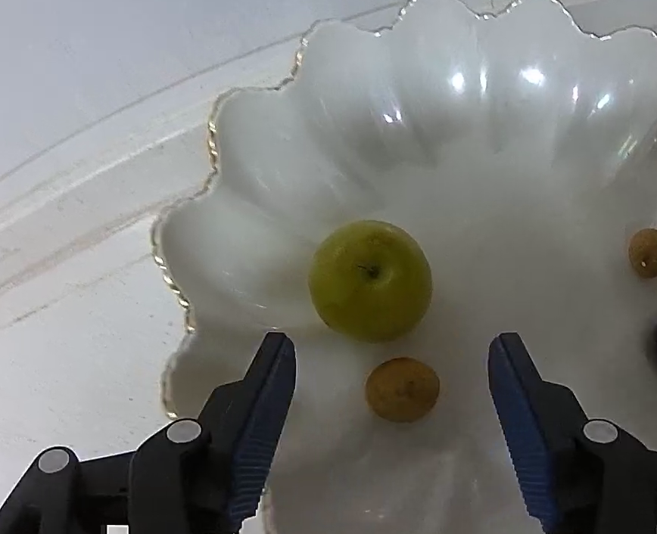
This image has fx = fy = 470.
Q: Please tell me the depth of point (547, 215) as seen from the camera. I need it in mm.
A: 213 mm
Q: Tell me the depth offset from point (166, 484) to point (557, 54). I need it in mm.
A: 140 mm
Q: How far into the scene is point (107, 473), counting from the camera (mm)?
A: 77 mm
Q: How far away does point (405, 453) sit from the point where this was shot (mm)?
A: 172 mm
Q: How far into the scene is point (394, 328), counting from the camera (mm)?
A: 176 mm
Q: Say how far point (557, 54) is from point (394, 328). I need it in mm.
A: 170 mm
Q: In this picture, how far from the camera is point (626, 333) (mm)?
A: 181 mm
